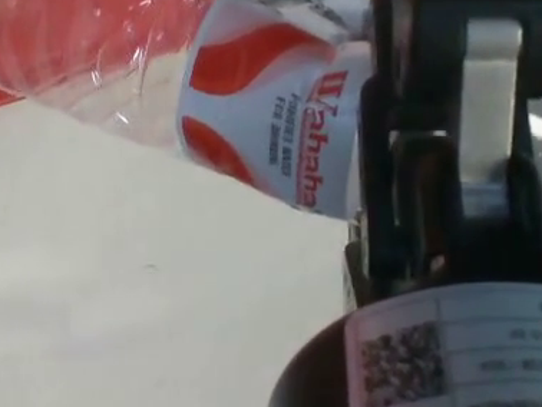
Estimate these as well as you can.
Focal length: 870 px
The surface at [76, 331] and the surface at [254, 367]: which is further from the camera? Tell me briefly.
the surface at [254, 367]
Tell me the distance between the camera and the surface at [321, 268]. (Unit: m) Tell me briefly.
0.728 metres from the camera.
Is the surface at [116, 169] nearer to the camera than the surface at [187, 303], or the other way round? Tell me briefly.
Pretty sure it's the surface at [116, 169].
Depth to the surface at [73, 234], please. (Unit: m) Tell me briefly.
Close to 0.525 metres.
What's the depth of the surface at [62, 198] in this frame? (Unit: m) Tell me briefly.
0.502 metres from the camera.
